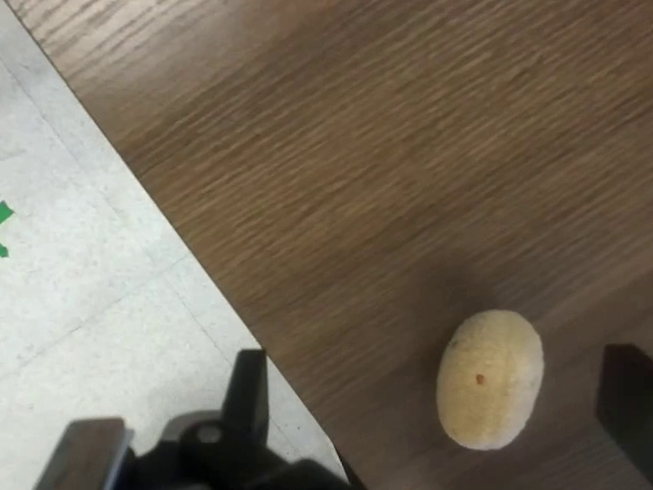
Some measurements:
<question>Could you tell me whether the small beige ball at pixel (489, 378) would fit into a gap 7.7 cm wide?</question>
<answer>yes</answer>
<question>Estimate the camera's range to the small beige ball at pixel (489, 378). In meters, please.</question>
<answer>approx. 0.218 m</answer>
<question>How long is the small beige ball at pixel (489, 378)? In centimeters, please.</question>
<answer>approx. 5.2 cm</answer>
